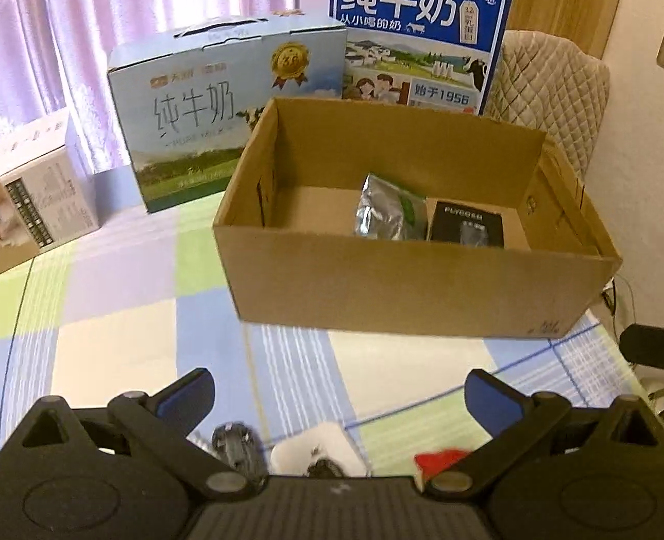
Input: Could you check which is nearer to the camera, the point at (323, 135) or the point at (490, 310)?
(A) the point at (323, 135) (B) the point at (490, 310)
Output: B
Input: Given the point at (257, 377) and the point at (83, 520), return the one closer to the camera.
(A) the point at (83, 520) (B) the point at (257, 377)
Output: A
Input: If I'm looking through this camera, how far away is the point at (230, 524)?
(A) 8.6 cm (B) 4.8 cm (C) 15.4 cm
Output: B
